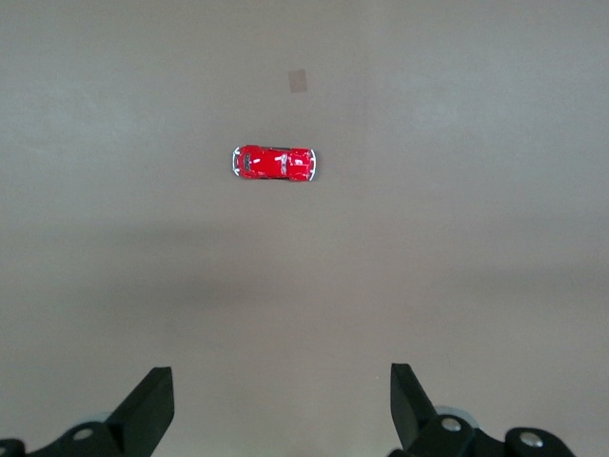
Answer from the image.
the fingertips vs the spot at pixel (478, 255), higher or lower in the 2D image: lower
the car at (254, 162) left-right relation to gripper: left
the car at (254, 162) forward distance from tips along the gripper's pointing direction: 35.5 cm
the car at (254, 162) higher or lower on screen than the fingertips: higher
